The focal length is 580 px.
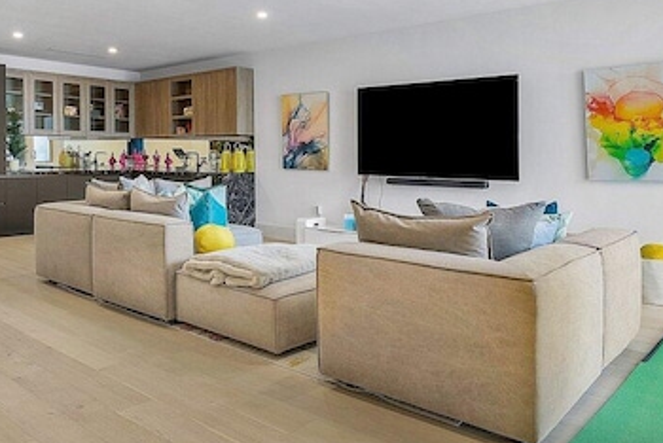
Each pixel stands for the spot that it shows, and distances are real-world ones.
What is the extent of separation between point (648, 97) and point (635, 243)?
2.03 meters

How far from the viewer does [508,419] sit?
2.36m

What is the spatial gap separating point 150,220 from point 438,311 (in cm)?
208

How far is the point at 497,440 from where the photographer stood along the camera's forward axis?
8.05 feet

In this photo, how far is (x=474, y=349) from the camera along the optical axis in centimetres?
237

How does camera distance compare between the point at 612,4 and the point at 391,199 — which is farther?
the point at 391,199

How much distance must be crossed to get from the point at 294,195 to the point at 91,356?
4.53 meters

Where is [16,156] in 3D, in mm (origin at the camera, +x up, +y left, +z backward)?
(892, 4384, -7364)

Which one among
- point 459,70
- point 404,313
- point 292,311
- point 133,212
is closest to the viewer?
point 404,313

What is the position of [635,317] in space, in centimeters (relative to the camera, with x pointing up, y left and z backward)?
(-52, -169, -371)

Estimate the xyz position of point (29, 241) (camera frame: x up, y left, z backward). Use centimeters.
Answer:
(-27, 382, -681)

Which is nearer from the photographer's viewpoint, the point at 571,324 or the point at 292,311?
the point at 571,324

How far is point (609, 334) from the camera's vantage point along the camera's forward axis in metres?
3.16

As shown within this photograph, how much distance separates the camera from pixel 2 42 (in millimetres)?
6406

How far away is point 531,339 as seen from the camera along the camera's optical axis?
2256 millimetres

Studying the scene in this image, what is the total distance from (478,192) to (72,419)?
4.64m

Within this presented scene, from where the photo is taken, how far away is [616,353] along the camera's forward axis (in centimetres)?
335

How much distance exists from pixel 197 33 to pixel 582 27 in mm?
3805

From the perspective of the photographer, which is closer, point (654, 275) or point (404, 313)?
point (404, 313)

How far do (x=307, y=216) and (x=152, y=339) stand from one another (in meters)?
4.02

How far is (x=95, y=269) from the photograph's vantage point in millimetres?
4021

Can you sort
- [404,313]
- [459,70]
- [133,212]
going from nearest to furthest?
[404,313], [133,212], [459,70]

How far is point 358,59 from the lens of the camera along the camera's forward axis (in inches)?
261
